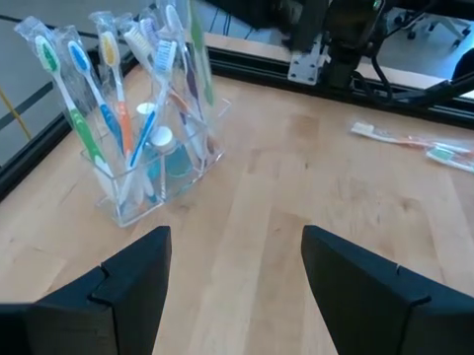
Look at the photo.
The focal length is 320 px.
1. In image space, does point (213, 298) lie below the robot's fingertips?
yes
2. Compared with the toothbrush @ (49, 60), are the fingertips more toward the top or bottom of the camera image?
bottom
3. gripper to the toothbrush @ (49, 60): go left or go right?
left
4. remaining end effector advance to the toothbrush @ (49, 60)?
200 mm
